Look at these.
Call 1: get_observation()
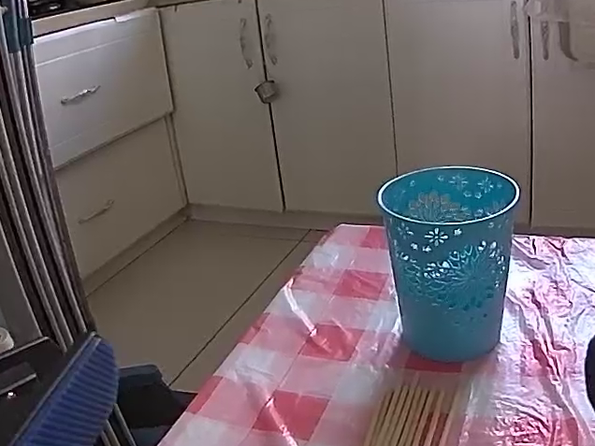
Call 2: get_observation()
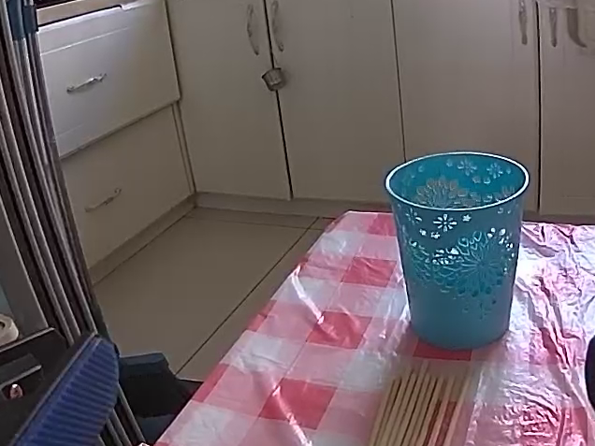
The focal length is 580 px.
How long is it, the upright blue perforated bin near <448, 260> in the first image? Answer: Probably 0.194 m.
